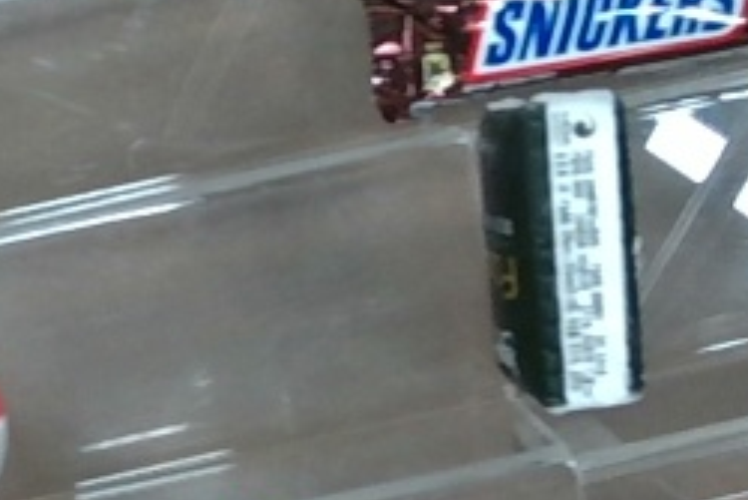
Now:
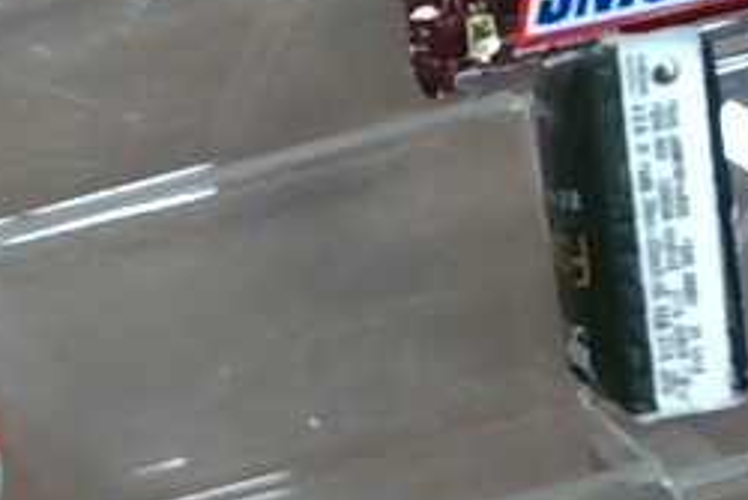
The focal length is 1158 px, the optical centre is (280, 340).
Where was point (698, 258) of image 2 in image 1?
[605, 281]
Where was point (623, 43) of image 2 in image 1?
[551, 100]
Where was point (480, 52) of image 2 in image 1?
[434, 86]
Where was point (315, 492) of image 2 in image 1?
[277, 462]
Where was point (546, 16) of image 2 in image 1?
[492, 58]
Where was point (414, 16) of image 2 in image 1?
[378, 51]
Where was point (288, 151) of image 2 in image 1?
[261, 162]
